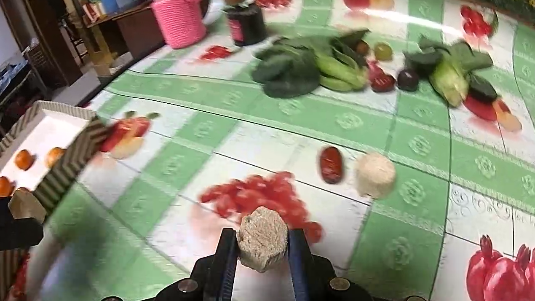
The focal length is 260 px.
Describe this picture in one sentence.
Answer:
A black gripper holds a pale tan piece above a green and white fruit-patterned tablecloth, with leafy greens, small fruits, a pink container and a striped-edged box around it.
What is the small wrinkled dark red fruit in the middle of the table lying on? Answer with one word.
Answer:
Tablecloth
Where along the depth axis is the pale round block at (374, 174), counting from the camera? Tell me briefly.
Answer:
Close to 158 millimetres.
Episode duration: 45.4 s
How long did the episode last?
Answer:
The episode lasted 45.4 seconds.
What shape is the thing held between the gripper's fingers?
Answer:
Roughly hexagonal, with a chunky body
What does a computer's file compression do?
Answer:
It makes files take up less storage space by encoding their data more efficiently.
